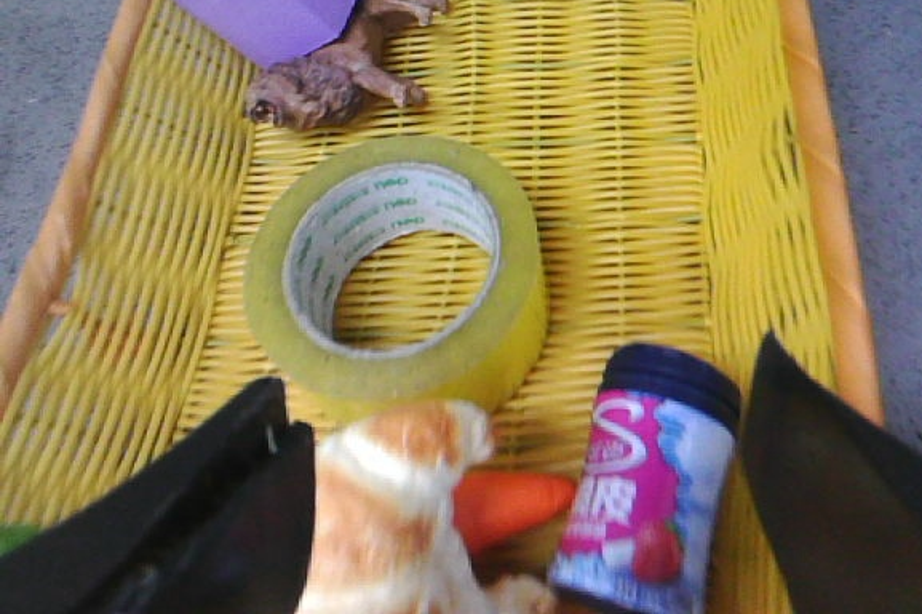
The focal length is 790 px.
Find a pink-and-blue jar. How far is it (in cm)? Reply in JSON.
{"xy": [655, 486], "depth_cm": 24.0}
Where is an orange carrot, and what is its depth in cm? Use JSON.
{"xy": [513, 502], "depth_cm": 26.6}
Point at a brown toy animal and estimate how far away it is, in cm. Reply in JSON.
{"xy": [336, 80], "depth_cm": 35.3}
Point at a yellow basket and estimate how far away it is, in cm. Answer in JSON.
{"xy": [671, 55], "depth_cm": 37.7}
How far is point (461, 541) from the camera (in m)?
0.241
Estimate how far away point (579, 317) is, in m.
0.322
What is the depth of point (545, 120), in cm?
37.1
